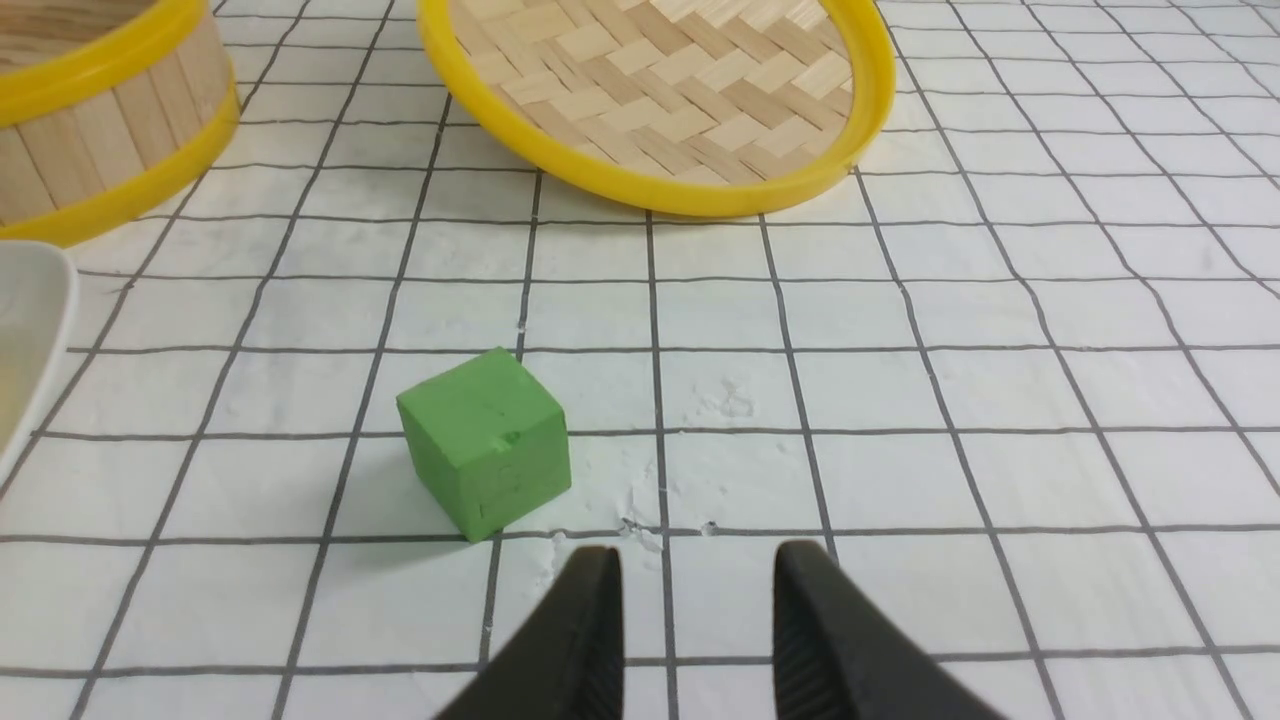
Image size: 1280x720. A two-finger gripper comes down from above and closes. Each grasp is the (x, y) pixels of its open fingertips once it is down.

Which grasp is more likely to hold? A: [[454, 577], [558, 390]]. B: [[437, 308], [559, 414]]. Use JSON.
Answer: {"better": "A", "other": "slips"}

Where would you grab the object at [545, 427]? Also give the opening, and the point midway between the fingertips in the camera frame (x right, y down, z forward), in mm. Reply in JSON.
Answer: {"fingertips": [[363, 539], [585, 396]], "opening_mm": 81, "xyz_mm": [-52, 25, 269]}

